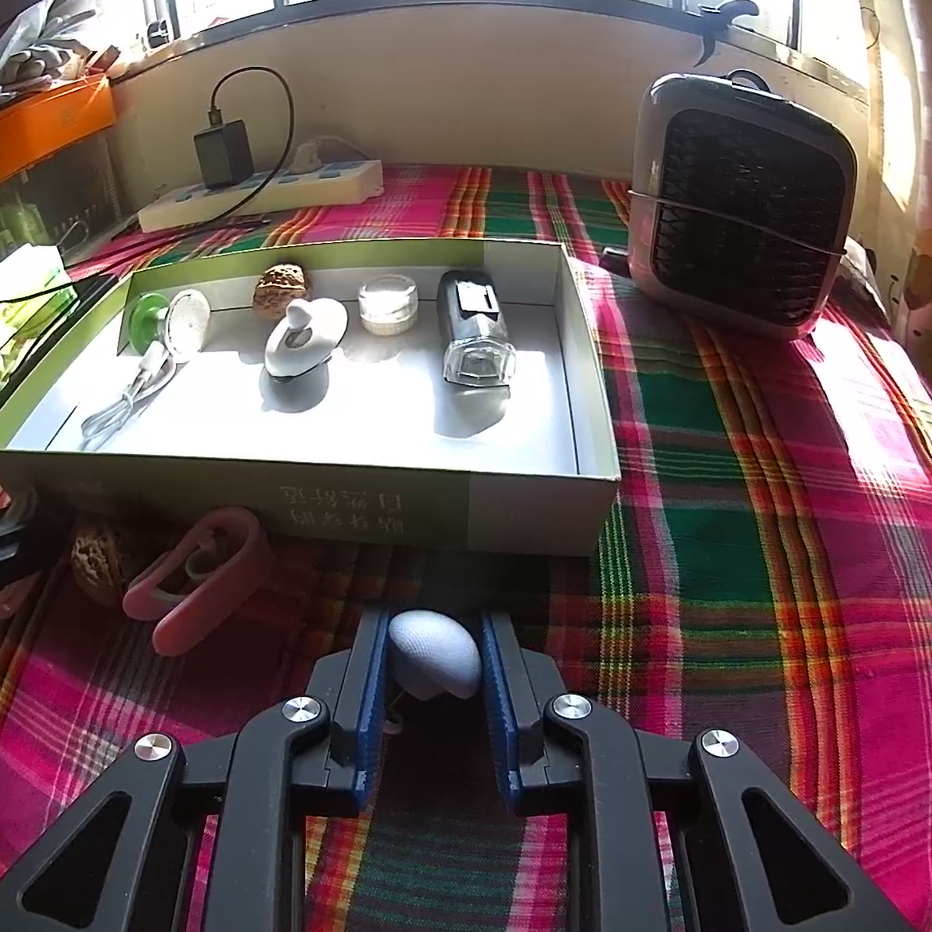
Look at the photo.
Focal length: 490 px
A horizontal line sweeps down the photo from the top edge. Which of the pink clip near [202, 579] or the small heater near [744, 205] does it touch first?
the small heater
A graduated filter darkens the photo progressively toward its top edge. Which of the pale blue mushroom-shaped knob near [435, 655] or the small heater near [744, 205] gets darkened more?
the small heater
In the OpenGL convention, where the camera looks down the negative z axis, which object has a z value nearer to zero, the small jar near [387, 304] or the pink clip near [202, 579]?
the pink clip
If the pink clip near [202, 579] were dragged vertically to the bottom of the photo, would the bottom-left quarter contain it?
yes
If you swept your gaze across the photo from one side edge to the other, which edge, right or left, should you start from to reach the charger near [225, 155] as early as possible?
left
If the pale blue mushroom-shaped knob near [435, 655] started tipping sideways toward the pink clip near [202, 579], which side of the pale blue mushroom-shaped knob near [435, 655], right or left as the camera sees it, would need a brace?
left
